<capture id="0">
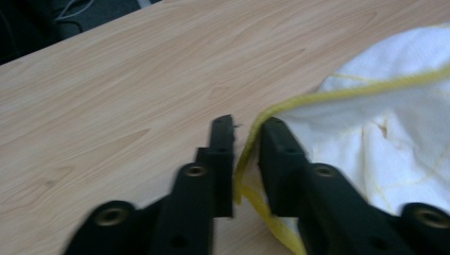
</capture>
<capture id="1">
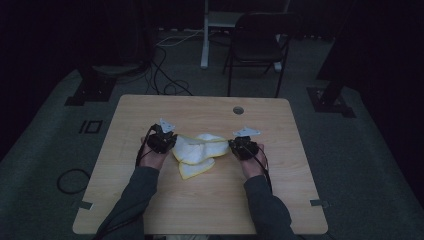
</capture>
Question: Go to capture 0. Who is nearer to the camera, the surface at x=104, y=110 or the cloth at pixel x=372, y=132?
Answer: The cloth at pixel x=372, y=132

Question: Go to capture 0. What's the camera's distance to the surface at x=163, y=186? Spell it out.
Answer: Eighteen centimetres

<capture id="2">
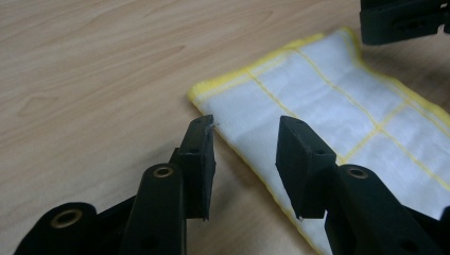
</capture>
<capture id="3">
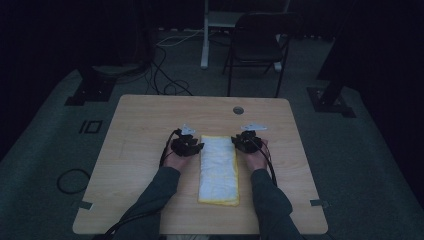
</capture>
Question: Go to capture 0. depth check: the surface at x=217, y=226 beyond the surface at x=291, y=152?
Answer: Yes

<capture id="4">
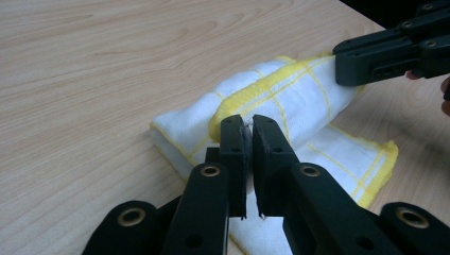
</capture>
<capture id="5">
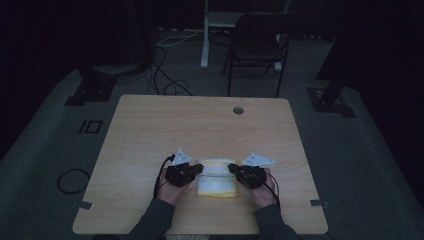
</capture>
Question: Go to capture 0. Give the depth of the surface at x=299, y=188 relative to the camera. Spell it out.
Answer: Eight centimetres

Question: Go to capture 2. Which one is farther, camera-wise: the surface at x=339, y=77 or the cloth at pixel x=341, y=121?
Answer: The surface at x=339, y=77

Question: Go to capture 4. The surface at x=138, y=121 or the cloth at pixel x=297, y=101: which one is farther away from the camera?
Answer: The surface at x=138, y=121

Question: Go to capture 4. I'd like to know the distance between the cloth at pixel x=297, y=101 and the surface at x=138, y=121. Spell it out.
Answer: Eleven centimetres

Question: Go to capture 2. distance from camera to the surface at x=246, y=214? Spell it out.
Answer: Twelve centimetres

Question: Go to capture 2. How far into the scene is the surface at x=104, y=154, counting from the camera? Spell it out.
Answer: Thirteen centimetres

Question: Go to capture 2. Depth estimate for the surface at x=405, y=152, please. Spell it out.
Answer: Fourteen centimetres

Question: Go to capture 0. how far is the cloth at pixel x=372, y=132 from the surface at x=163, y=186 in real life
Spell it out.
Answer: Sixteen centimetres

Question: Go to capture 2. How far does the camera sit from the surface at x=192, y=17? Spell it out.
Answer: Twenty centimetres

